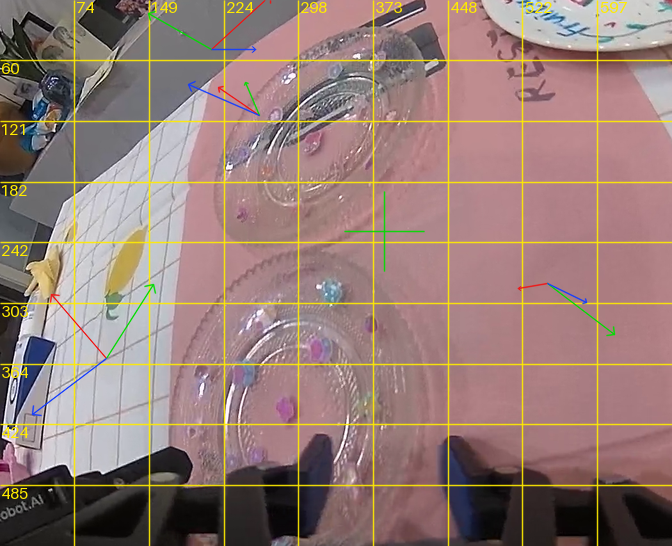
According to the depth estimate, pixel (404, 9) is 27.5 cm from the camera.
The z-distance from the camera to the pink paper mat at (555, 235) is 16.3 cm.
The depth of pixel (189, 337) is 28.1 cm.
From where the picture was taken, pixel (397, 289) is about 19.7 cm away.
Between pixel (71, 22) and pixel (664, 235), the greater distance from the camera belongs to pixel (71, 22).
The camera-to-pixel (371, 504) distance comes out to 16.7 cm.
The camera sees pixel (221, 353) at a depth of 25.5 cm.
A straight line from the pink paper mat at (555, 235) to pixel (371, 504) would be 12.3 cm long.
